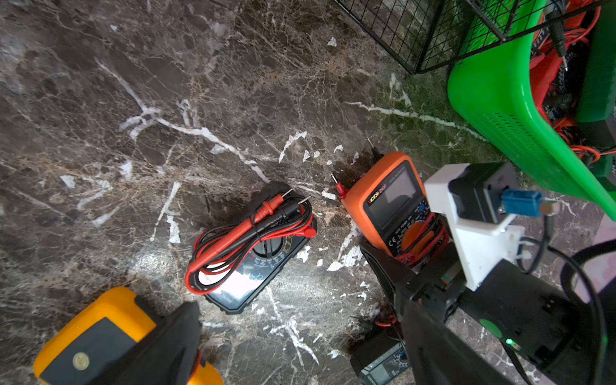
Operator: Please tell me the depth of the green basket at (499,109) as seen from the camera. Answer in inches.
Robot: Approx. 9.0 inches
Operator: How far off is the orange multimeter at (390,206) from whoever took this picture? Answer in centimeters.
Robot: Approx. 22.3 centimeters
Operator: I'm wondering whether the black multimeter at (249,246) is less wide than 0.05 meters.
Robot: Nope
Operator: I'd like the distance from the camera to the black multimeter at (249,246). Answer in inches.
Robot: Approx. 7.0 inches
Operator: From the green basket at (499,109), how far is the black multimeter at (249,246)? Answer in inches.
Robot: Approx. 11.3 inches
